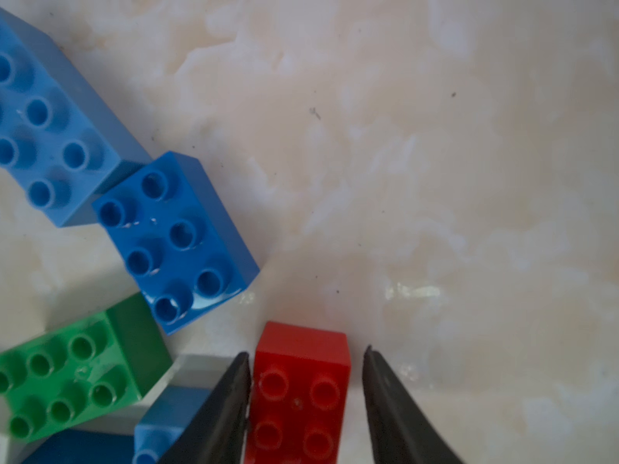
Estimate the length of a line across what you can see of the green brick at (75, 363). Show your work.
Real size ≈ 3.2 cm
Endpoints: (60, 328), (99, 416)
Apparent size = sqrt((99 - 60)^2 + (416 - 328)^2) = 96 px
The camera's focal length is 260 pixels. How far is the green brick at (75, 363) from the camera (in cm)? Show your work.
Depth = focal length * real size / apparent size = 260 * 3.2 / 96 = 8.7 cm
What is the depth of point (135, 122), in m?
0.101
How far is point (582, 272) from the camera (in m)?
0.098
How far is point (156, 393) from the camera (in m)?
0.111
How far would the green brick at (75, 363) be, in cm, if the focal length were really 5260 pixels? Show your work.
Depth = focal length * real size / apparent size = 5260 * 3.2 / 96 = 175.3 cm
